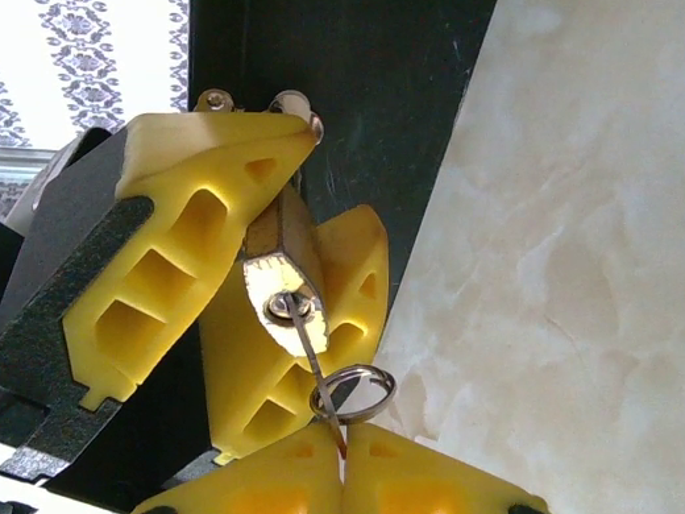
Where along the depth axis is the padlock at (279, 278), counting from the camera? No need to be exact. Around 4 in
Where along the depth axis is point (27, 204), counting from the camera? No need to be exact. Around 6 in
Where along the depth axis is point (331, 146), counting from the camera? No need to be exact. Around 7 in
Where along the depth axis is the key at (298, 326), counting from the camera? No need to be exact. Around 4 in
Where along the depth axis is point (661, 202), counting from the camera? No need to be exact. Around 4 in
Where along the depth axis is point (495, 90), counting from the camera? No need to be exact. Around 6 in
